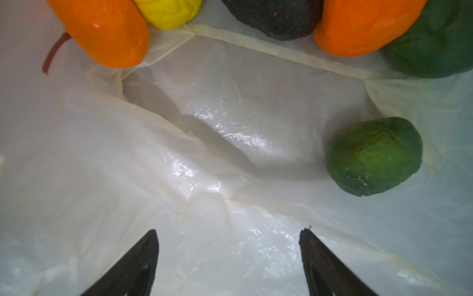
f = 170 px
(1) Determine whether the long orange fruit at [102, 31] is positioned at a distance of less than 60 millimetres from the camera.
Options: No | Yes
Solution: No
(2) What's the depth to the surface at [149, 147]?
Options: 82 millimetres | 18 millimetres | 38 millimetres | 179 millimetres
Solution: 179 millimetres
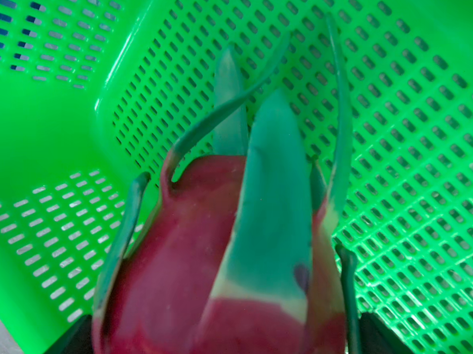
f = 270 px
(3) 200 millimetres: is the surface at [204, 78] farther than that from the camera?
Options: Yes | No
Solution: No
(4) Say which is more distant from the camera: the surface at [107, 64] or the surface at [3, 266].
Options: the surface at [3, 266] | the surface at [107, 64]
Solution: the surface at [107, 64]
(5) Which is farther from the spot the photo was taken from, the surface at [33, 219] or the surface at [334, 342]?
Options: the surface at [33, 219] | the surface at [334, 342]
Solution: the surface at [33, 219]
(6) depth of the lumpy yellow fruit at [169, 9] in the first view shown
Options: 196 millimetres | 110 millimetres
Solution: 110 millimetres
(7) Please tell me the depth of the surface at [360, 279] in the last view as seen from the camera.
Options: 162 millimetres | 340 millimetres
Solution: 162 millimetres
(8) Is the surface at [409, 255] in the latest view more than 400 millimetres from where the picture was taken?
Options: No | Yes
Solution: No
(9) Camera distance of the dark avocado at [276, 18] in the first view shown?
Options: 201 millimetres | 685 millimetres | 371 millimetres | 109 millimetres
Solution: 109 millimetres
